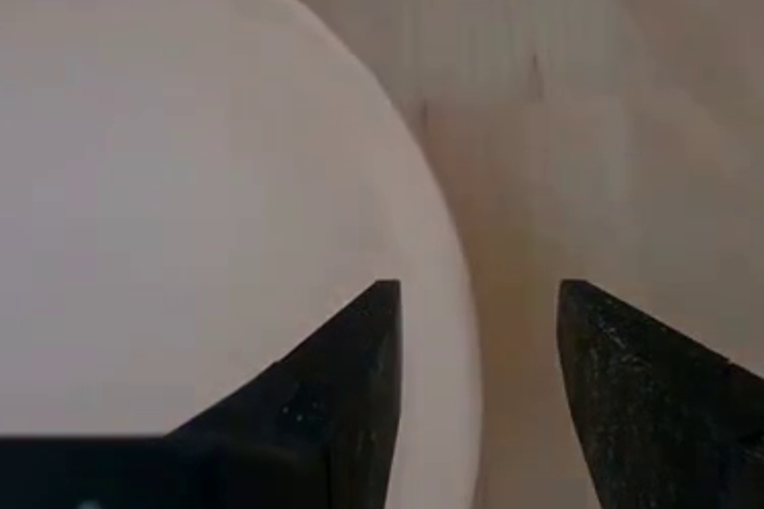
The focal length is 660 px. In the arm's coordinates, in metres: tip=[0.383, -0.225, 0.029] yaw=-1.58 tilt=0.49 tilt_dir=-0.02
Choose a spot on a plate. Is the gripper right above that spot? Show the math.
Plate: pixel (104, 182)
Where the gripper would land: (477, 311)
Gap right in the picture ≈ -0.077 m
Gap up in the picture ≈ 0.027 m
Picture right, in the arm's axes = (cos(yaw), sin(yaw)) = (cos(-1.58), sin(-1.58)) = (-0.009, -1.000)
Picture up, in the arm's axes = (-sin(yaw), cos(yaw)) = (1.000, -0.009)
Move = gap right * picture right + gap up * picture up = -0.077 * (-0.009, -1.000) + 0.027 * (1.000, -0.009) = (0.028, 0.077) m
Goal = tip + move = (0.383, -0.225) + (0.028, 0.077) = (0.411, -0.148) m
Length of the move = sqrt(0.028^2 + 0.077^2) = 0.082 m
Lined up (within 0.02 m)? 0.082 >= 0.02, so no
